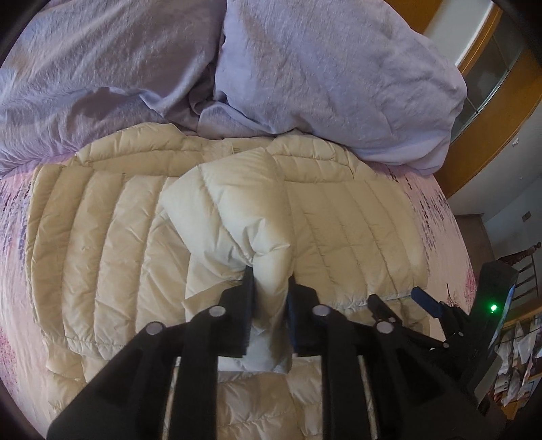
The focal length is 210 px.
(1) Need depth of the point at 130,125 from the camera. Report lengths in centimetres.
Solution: About 23.4 centimetres from the camera.
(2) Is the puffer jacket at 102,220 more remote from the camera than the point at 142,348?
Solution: Yep.
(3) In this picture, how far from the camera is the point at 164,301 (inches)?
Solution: 6.0 inches.
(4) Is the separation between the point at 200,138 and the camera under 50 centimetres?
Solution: Yep.
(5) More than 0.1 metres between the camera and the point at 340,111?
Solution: Yep.
